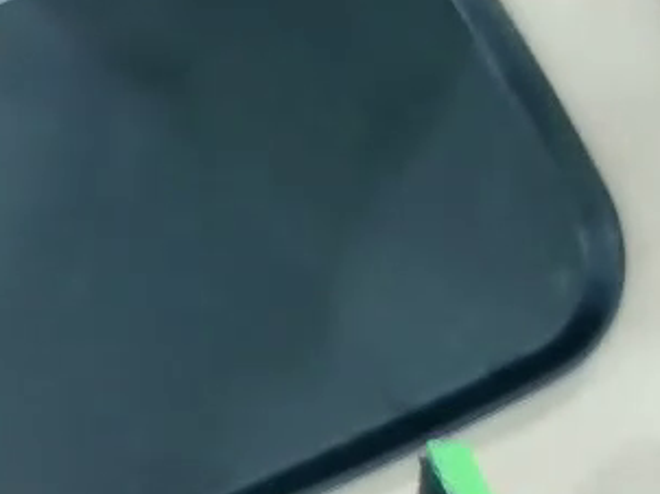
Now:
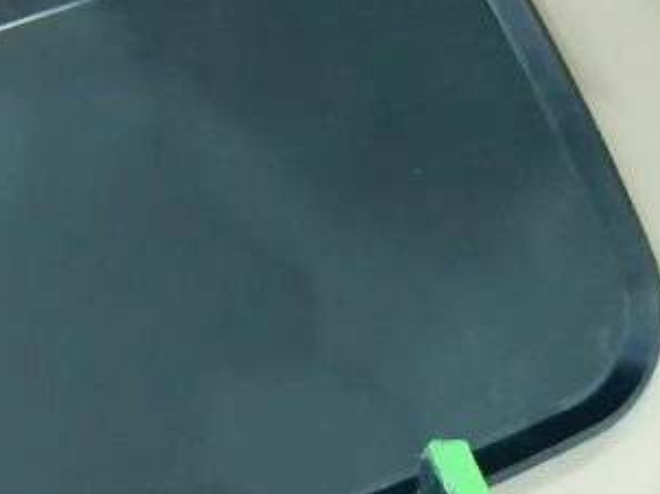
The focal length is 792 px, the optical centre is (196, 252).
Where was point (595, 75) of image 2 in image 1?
[539, 19]
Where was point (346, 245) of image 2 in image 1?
[289, 205]
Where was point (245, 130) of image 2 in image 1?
[185, 100]
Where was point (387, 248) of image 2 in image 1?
[331, 204]
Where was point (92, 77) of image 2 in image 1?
[36, 63]
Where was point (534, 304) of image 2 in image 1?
[486, 250]
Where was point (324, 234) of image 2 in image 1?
[267, 196]
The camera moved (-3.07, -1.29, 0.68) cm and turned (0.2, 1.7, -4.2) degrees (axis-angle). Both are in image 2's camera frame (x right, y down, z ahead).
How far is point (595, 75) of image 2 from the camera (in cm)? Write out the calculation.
Same point in image 1: (539, 19)
Lens distortion: too large to triangulate
Depth by eye ≈ 34.2 cm
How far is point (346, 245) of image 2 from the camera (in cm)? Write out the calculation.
Same point in image 1: (289, 205)
Lens distortion: small
Without the rotation = (289, 205) rotated by (-0.2, -1.7, 4.2) degrees = (268, 214)
Shift in x = 268 − 346 = -78 px
Pixels from centre = 268 − 196 = 72 px
Depth = (focal length × move right − pixels from centre × move ahead) / shift = (792 × (-3.07) − 72 × 0.68) / (-78) = (-2431.44 − 48.96) / (-78) = -2480.4 / (-78) = 31.8 cm
